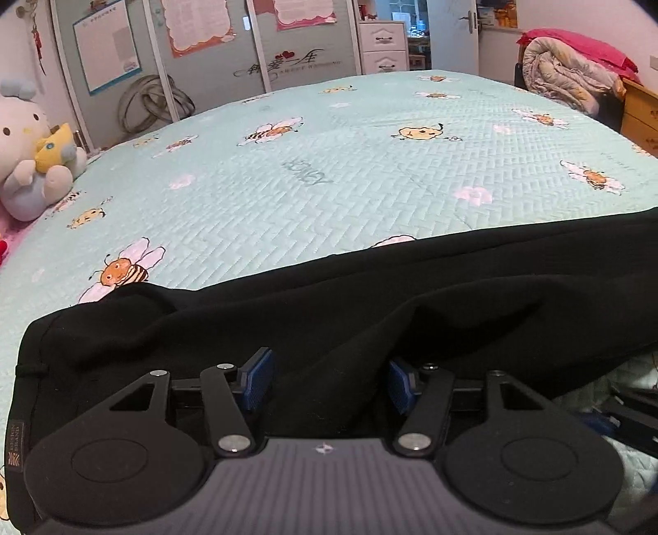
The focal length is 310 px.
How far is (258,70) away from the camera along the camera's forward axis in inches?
64.70

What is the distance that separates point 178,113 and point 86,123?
70.4 cm

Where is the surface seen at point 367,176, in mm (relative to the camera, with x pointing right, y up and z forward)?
(60, 145, 408)

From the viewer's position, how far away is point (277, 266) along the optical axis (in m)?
0.297

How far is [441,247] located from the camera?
0.238 meters

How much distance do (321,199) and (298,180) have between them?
0.072 meters

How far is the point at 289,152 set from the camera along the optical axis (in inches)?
20.15

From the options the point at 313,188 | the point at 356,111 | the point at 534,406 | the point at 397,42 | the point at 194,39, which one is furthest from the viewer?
the point at 397,42

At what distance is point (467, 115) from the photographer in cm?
60.2

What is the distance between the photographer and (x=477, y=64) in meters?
1.781

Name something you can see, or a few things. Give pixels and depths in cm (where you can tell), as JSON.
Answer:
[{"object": "brand label", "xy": [15, 444]}, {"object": "wooden cabinet", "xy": [641, 110]}, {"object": "black garment", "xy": [370, 296], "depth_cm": 21.3}, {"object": "rolled quilt", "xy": [564, 70]}, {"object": "pale green bee-print cover", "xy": [329, 165], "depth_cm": 44.9}]

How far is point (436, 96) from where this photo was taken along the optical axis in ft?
2.433

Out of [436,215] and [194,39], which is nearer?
[436,215]

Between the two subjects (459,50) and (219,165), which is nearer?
(219,165)

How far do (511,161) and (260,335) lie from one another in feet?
1.541

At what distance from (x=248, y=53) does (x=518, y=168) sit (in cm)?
191.6

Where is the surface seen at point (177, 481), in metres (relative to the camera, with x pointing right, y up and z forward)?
(-0.029, -0.039, 0.045)

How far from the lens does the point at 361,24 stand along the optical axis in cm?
156.0
